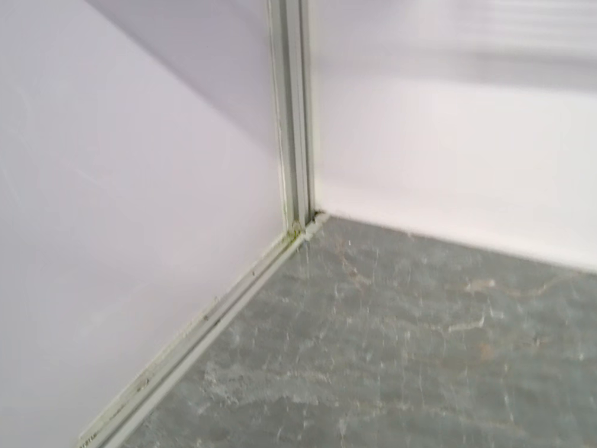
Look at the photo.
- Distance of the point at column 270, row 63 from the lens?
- approx. 48.2 centimeters
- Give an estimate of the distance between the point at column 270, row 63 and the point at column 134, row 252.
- approx. 25.9 centimeters
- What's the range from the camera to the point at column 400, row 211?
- approx. 51.0 centimeters
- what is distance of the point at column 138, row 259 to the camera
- approx. 35.8 centimeters
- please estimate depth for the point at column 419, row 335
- approx. 34.5 centimeters
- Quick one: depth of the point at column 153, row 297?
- approx. 37.8 centimeters
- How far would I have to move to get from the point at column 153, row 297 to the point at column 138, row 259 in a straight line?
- approx. 4.0 centimeters
